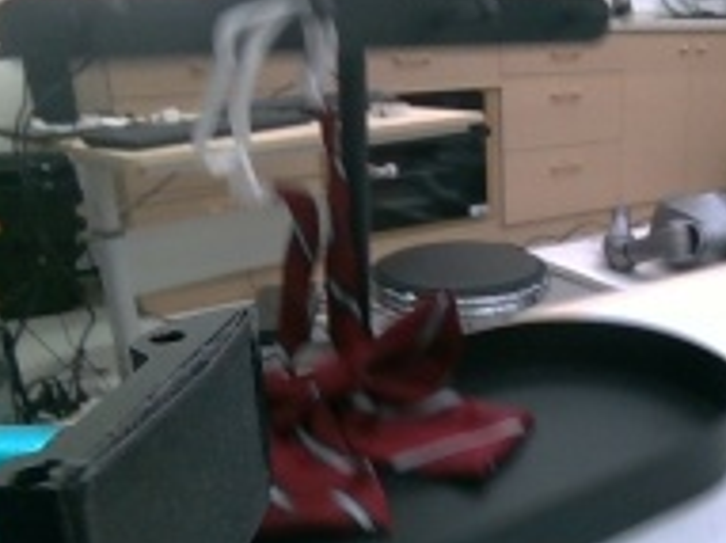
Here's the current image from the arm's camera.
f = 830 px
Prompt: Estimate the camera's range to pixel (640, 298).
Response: 0.55 m

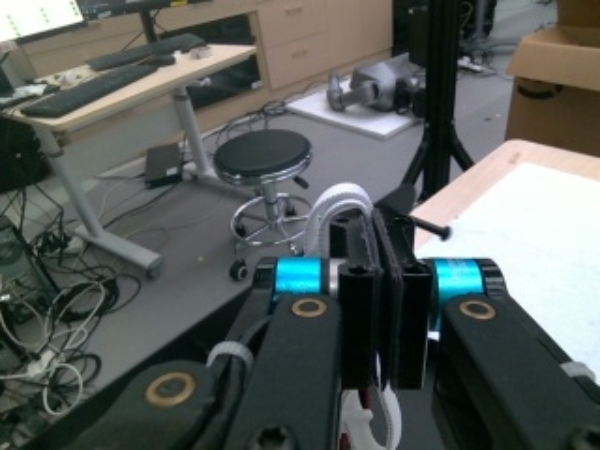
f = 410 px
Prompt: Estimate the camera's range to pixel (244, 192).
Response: 2.01 m

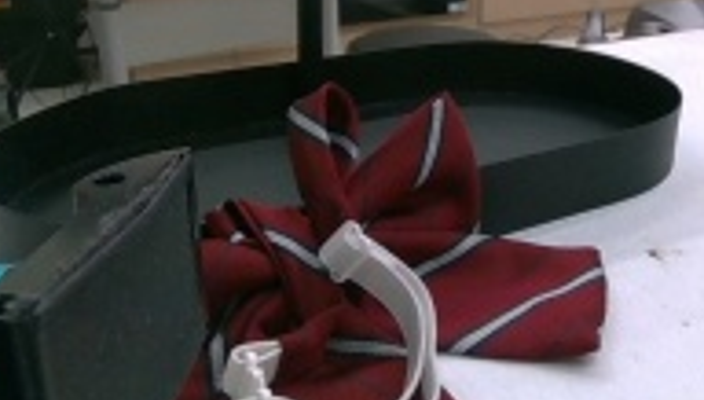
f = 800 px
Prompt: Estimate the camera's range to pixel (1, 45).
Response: 2.64 m

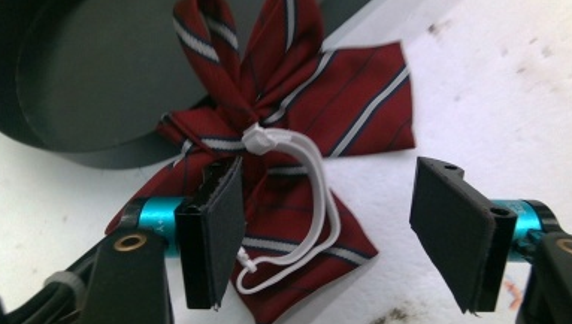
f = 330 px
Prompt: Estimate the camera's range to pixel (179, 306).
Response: 0.15 m

